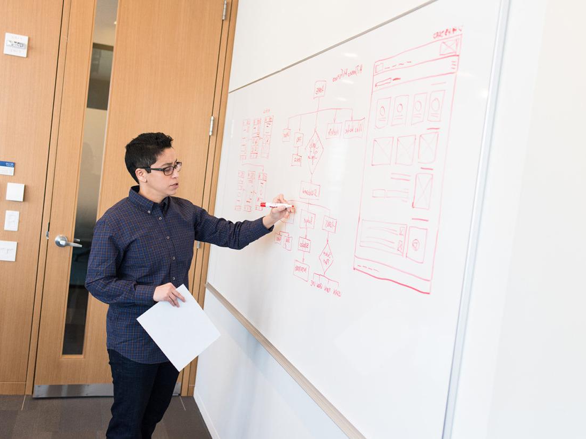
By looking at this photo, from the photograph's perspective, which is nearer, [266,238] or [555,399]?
[555,399]

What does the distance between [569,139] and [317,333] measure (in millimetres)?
1037

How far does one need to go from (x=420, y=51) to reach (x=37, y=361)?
9.99ft

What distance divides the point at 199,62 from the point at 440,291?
2715 mm

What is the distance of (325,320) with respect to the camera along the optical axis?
1.73 meters

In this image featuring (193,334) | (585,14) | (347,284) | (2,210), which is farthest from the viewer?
(2,210)

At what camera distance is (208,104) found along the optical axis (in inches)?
136

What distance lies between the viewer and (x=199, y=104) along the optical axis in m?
3.45

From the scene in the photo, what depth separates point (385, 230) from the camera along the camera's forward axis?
1427mm

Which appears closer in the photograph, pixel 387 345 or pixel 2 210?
pixel 387 345

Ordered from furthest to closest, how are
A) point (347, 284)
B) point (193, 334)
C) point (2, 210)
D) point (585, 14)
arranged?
point (2, 210) → point (193, 334) → point (347, 284) → point (585, 14)

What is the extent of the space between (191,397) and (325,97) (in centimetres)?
253

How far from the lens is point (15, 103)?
310 cm

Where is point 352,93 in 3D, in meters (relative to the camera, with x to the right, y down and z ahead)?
(0.19, -0.41, 1.68)

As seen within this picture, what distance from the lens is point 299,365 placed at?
192 cm

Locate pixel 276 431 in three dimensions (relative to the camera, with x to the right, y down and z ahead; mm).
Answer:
(-66, 869, 2107)

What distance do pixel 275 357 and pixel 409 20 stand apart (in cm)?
136

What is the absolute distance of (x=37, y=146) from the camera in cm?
315

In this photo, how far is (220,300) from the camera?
300 cm

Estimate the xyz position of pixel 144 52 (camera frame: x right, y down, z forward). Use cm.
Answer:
(-96, -108, 330)

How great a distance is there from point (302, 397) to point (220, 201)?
171cm

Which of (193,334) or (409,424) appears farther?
(193,334)

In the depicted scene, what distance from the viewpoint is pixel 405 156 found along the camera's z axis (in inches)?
53.8
